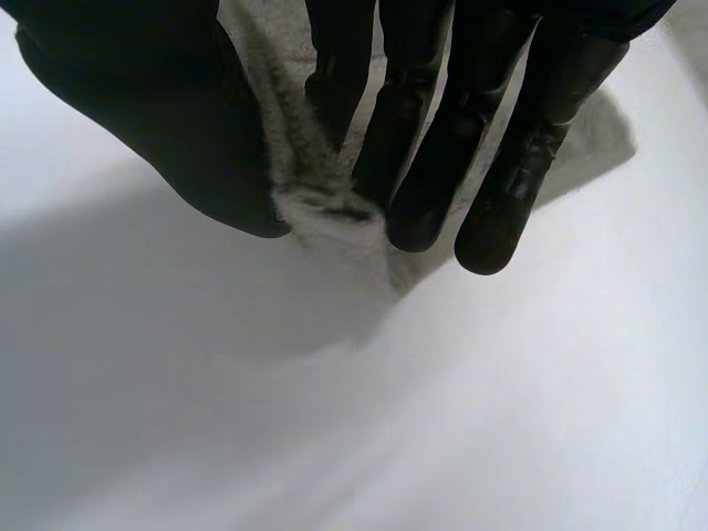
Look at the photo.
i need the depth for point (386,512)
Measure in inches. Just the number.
6.1
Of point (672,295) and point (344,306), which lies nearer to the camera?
point (344,306)
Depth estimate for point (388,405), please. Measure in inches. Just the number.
6.6
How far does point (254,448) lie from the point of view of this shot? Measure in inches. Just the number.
5.6
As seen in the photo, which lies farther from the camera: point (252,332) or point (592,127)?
point (592,127)
